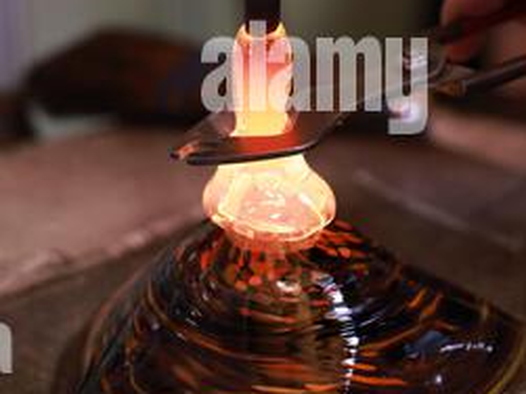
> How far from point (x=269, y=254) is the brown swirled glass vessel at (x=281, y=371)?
Close to 65 millimetres.
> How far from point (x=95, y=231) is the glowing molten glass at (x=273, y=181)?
Close to 294 millimetres.
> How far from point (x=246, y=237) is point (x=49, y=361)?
Close to 166 millimetres.
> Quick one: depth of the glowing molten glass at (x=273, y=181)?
1057 millimetres.
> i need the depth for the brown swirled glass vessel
It's roughly 1029 millimetres from the lens.
